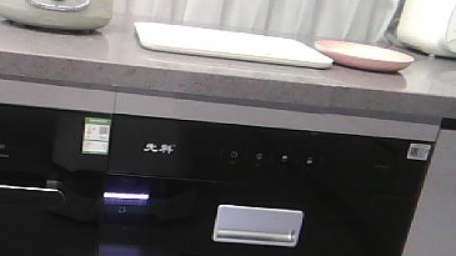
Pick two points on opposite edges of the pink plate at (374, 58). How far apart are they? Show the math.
Actual size ≈ 17.8 cm
Endpoints: (315, 47), (407, 65)
Apparent size = √((407 − 315)² + (65 − 47)²) = 94 px
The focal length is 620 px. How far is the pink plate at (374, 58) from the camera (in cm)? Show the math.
Depth = focal length × actual size / apparent size = 620 × 17.8 / 94 = 117.4 cm
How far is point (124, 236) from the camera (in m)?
1.120
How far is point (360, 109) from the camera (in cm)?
106.1
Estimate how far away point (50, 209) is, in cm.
106.0
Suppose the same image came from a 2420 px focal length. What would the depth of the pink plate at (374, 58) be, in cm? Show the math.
Depth = focal length × actual size / apparent size = 2420 × 17.8 / 94 = 458.3 cm
